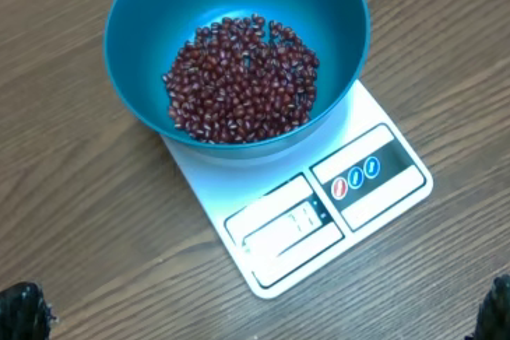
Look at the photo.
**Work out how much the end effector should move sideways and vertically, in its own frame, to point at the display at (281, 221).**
0.9 cm to the right, 11.5 cm down

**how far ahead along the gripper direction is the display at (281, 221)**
roughly 19.5 cm

